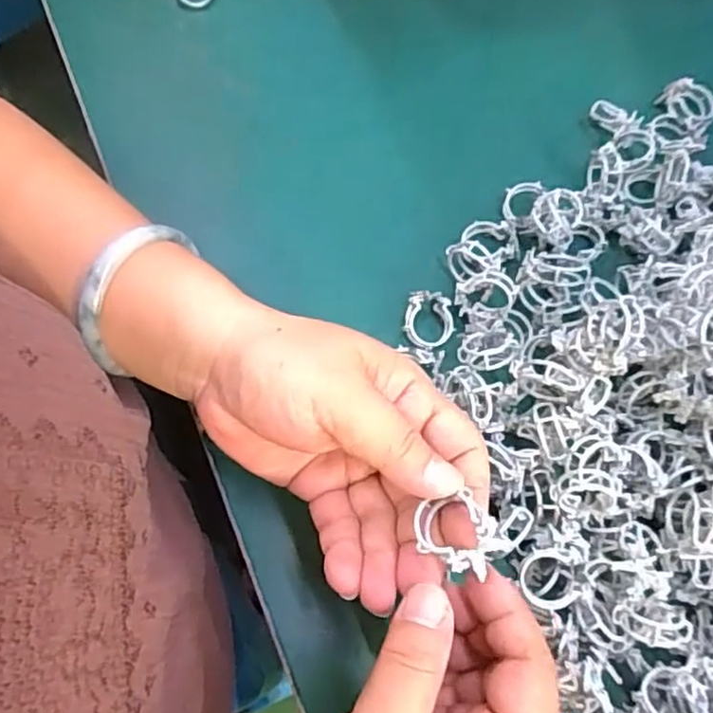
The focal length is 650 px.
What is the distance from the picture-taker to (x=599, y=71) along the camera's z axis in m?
0.437

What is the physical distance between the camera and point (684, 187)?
380mm

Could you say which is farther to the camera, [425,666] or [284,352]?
[284,352]

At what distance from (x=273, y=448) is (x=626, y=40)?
372 mm

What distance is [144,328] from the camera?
9.86 inches

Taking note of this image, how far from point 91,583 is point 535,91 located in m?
0.386

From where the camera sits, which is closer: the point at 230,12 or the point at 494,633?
the point at 494,633

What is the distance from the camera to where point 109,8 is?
410 millimetres

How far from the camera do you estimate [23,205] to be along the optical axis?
0.883 ft

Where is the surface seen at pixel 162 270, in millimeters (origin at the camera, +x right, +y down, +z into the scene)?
(-79, -34, 258)

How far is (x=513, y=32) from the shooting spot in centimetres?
44.0

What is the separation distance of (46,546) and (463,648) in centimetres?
15.6

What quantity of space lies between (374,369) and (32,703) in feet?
0.491

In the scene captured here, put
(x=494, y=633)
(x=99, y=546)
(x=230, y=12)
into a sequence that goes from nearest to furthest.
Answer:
(x=99, y=546), (x=494, y=633), (x=230, y=12)

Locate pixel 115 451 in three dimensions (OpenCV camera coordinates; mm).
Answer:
(-85, 34, 219)

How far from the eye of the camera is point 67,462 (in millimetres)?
197

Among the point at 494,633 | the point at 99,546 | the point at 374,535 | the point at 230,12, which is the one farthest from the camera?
the point at 230,12

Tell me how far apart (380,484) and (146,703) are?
11.5cm

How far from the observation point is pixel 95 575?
19.6 cm

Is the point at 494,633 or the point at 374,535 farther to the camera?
the point at 374,535

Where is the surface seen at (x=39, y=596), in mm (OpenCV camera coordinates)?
(-91, 69, 176)

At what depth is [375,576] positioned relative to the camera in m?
0.234

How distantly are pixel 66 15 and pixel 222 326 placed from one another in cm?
29.4
